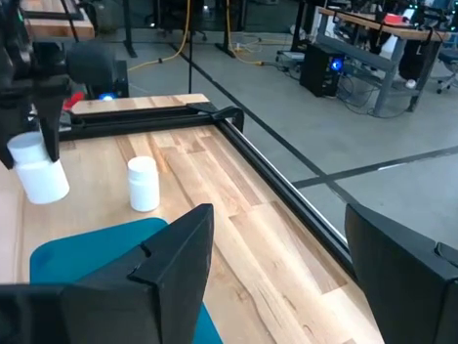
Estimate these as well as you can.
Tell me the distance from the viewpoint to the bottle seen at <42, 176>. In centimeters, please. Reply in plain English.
In this image, the depth of the bottle seen at <42, 176> is roughly 32.7 cm.

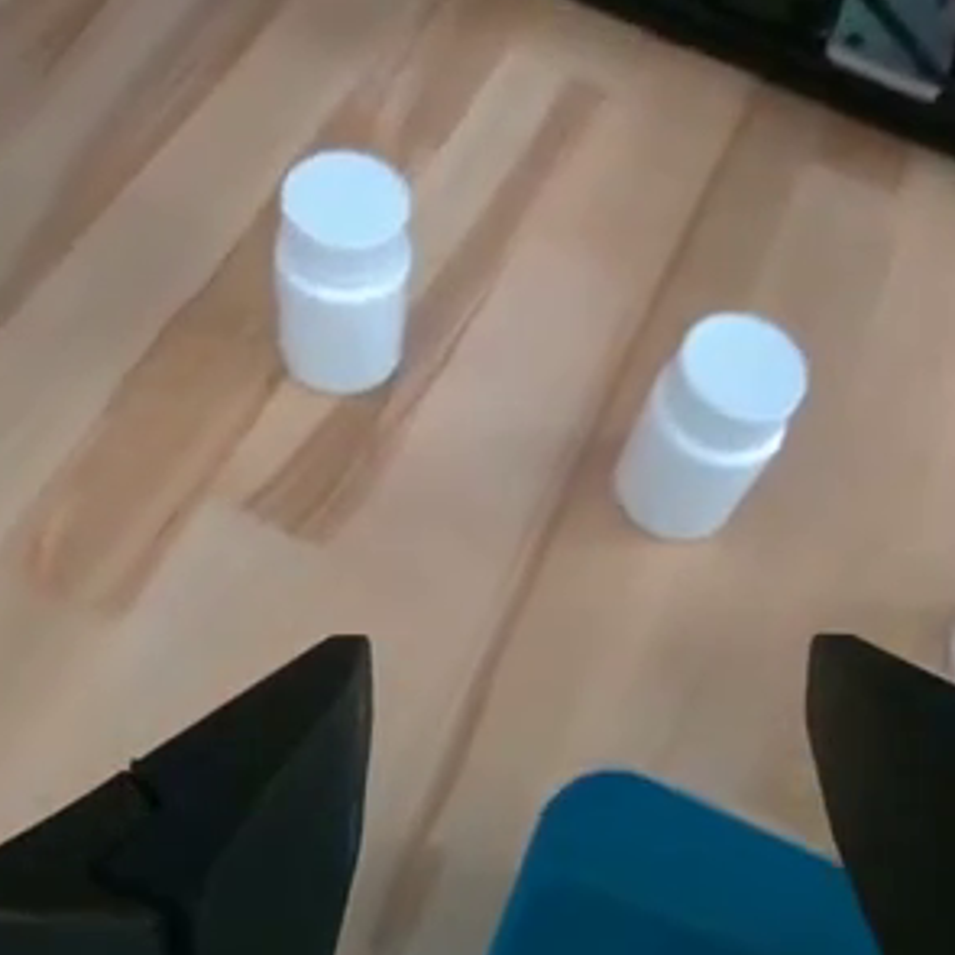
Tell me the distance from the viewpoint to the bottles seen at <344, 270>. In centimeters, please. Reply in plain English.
In this image, the depth of the bottles seen at <344, 270> is roughly 29.2 cm.

